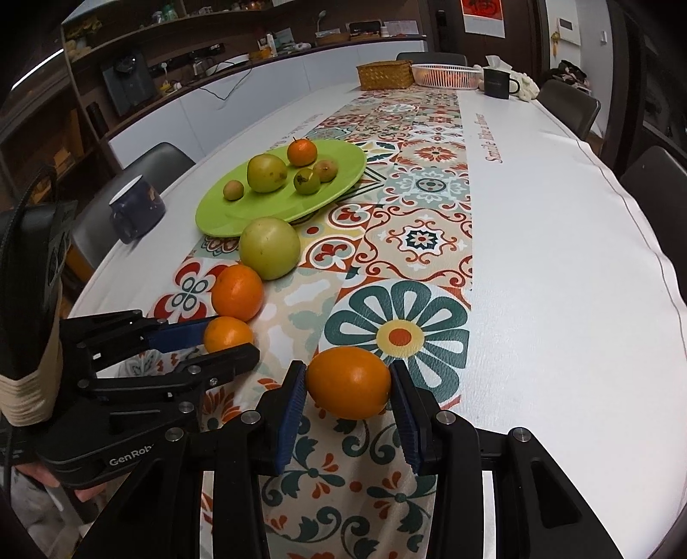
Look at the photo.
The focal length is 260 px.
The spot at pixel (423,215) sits 228 millimeters from the camera.
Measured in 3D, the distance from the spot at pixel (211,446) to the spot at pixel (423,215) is 232 millimeters.
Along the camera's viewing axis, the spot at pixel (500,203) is 224 millimeters out.
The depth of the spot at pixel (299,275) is 209 millimeters.
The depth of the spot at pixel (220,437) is 63 millimeters.
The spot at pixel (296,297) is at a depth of 195 millimeters.
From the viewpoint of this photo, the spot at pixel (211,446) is 65 millimeters away.
